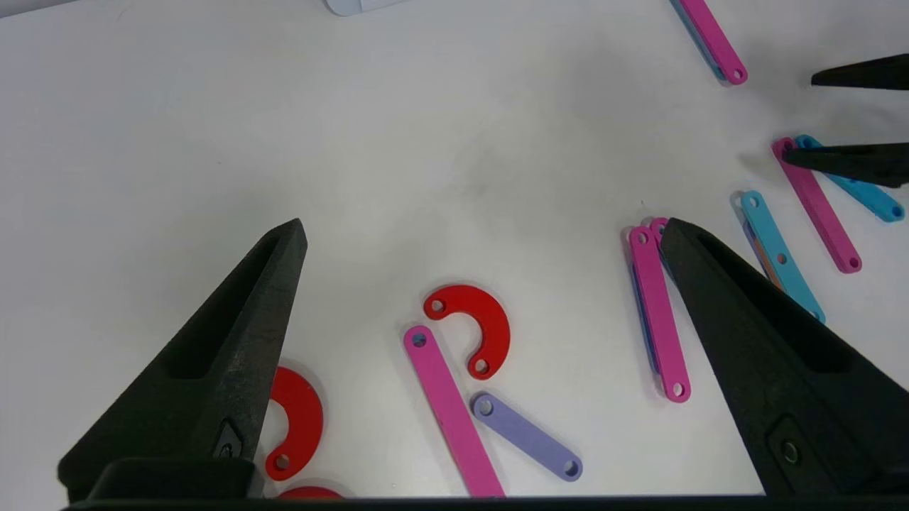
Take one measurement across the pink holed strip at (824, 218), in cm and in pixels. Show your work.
Actual span ≈ 12.6 cm
Edge pixels: (780, 139), (854, 272)
Span in the image = √((854 − 780)² + (272 − 139)²) = 152 px
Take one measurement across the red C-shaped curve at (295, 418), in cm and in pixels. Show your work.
Actual span ≈ 5.9 cm
Edge pixels: (291, 476), (299, 376)
Span in the image = √((299 − 291)² + (476 − 376)²) = 100 px
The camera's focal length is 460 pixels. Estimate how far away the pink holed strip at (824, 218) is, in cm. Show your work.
Depth = focal length × actual span ÷ span in the image = 460 × 12.6 ÷ 152 = 38.1 cm
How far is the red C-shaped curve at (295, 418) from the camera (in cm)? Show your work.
Depth = focal length × actual span ÷ span in the image = 460 × 5.9 ÷ 100 = 27.1 cm
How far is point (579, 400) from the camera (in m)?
0.321
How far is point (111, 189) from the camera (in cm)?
29.8
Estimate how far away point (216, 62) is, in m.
0.330
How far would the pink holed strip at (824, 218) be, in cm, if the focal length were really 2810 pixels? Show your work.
Depth = focal length × actual span ÷ span in the image = 2810 × 12.6 ÷ 152 = 232.9 cm
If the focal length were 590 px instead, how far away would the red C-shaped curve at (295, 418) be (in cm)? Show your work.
Depth = focal length × actual span ÷ span in the image = 590 × 5.9 ÷ 100 = 34.8 cm
